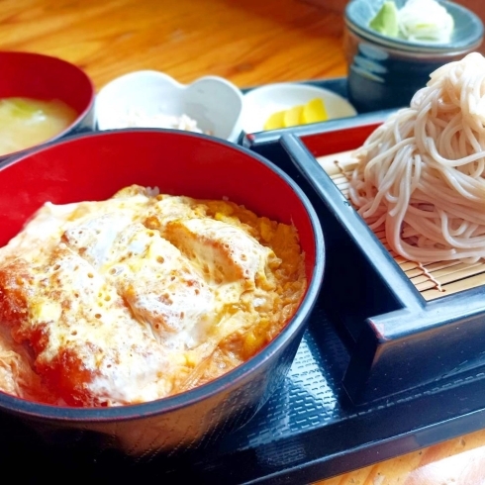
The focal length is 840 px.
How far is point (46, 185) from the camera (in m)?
0.45
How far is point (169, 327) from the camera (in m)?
0.39
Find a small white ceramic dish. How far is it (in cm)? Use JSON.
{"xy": [170, 102], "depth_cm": 57.8}
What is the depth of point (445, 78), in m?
0.46
